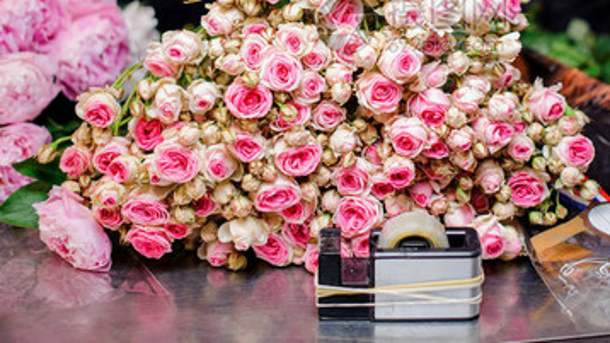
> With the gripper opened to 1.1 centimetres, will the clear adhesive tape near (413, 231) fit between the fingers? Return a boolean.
false
